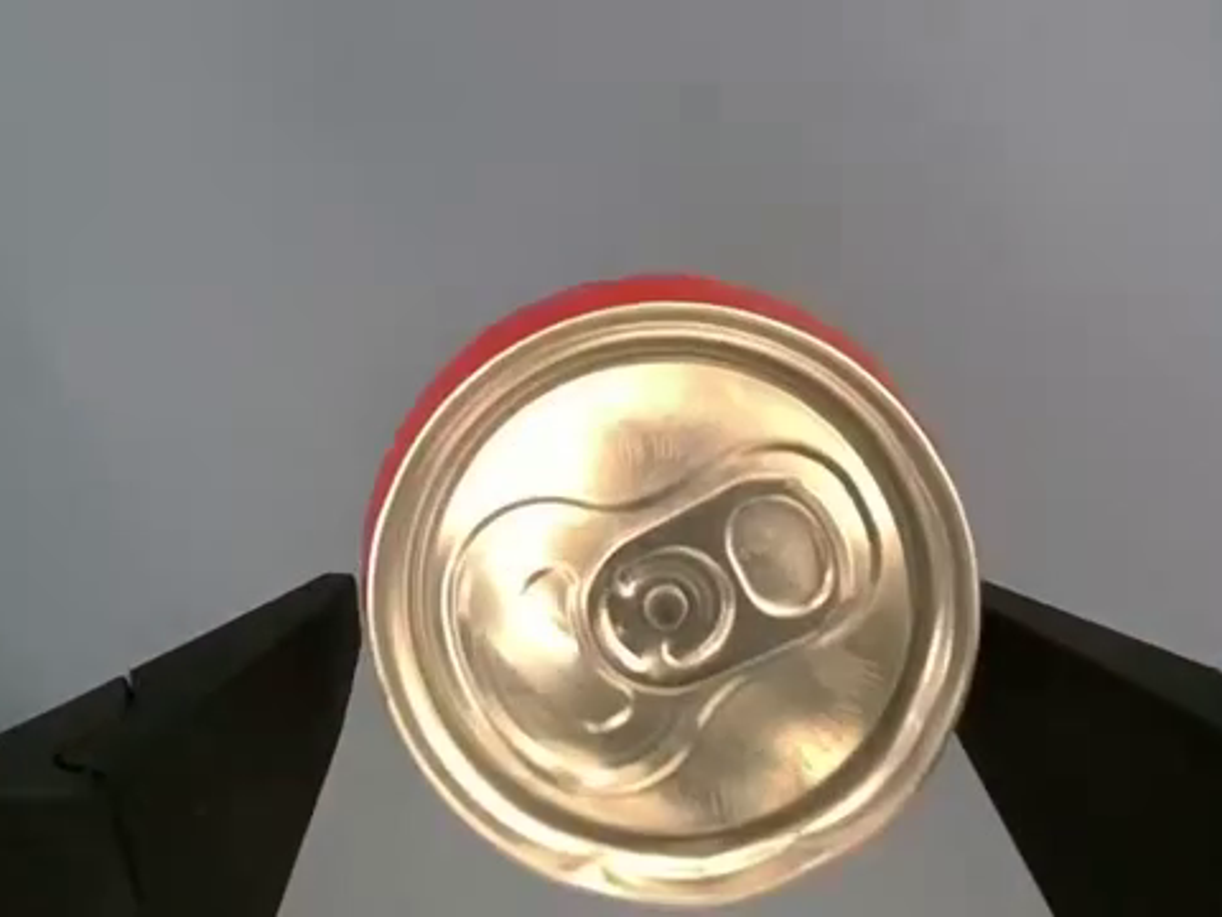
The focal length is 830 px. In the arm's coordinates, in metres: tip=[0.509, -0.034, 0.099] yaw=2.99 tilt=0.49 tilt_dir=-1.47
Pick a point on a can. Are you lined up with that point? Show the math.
Can: pixel (673, 610)
Spot straight below the gripper: (641, 612)
Offset right in the picture ≈ 0.004 m
Offset up in the picture ≈ 0.002 m
Picture right, in the arm's axes = (cos(yaw), sin(yaw)) = (cos(2.99), sin(2.99)) = (-0.989, 0.151)
Picture up, in the arm's axes = (-sin(yaw), cos(yaw)) = (-0.151, -0.989)
Move = offset right × picture right + offset up × picture up = 0.004 × (-0.989, 0.151) + 0.002 × (-0.151, -0.989) = (-0.004, -0.001) m
Goal = tip + move = (0.509, -0.034) + (-0.004, -0.001) = (0.505, -0.035) m
Length of the move = √((-0.004)² + (-0.001)²) = 0.004 m
Lined up (within 0.02 m)? 0.004 < 0.02, so yes
